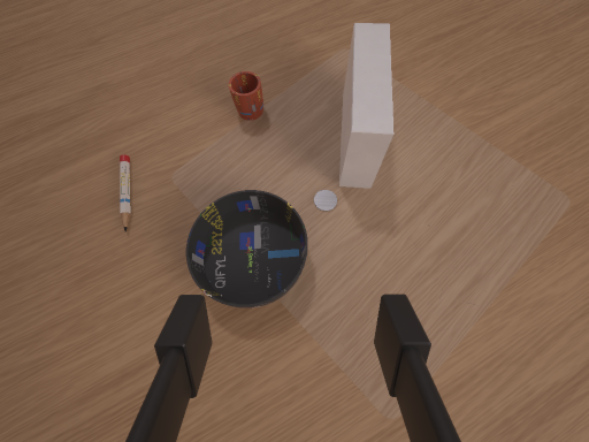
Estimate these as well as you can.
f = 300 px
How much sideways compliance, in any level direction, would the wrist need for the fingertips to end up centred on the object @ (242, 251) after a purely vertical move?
9.0 cm.
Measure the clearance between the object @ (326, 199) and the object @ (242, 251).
3.4 cm.
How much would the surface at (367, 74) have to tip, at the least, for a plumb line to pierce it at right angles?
0 degrees.
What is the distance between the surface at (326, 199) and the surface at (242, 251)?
10.7 cm.
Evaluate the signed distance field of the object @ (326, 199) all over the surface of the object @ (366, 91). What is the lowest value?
1.1 cm.
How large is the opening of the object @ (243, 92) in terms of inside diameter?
3.1 cm.
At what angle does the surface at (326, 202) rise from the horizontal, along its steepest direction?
0 degrees.
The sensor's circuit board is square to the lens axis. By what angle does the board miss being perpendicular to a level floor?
68 degrees.
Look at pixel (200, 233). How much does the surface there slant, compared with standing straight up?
6 degrees.
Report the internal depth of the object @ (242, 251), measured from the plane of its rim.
3.4 cm.
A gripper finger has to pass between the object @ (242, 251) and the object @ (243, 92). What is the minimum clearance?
11.8 cm.
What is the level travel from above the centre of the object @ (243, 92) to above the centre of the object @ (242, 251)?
19.2 cm.
